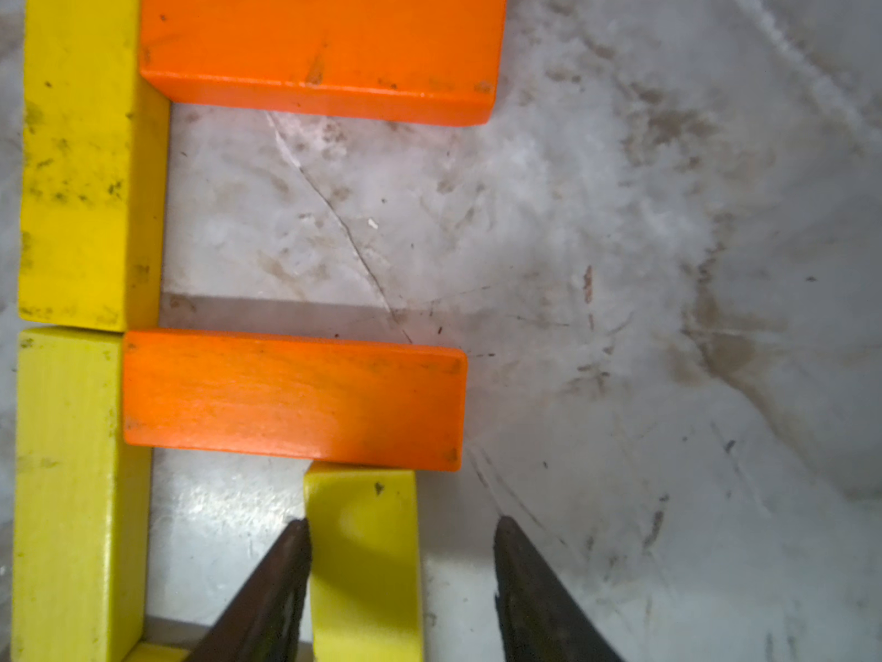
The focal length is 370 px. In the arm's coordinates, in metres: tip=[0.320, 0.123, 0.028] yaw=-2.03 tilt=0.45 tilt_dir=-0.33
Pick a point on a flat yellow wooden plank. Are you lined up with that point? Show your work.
Flat yellow wooden plank: pixel (366, 572)
Going straight down, the gripper lands at: (406, 540)
Offset right in the picture ≈ -0.010 m
Offset up in the picture ≈ -0.007 m
Picture right, in the arm's axes = (cos(yaw), sin(yaw)) = (cos(-2.03), sin(-2.03)) = (-0.443, -0.896)
Picture up, in the arm's axes = (-sin(yaw), cos(yaw)) = (0.896, -0.443)
Move = offset right × picture right + offset up × picture up = -0.010 × (-0.443, -0.896) + (-0.007) × (0.896, -0.443) = (-0.002, 0.012) m
New position = tip + move = (0.320, 0.123) + (-0.002, 0.012) = (0.318, 0.135) m
Distance to move = √((-0.002)² + 0.012²) = 0.012 m
Lined up (within 0.02 m)? 0.012 < 0.02, so yes
